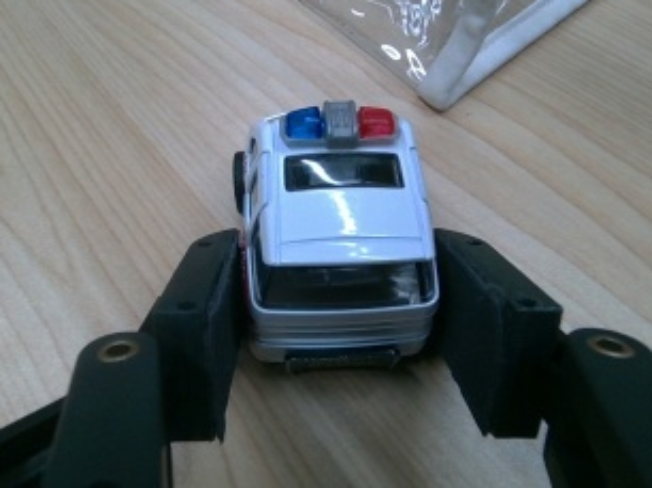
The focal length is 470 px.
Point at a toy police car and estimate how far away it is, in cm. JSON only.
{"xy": [327, 182], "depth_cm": 8.5}
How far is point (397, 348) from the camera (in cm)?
8.4
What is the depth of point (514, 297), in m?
0.07
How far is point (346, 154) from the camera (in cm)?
8.8
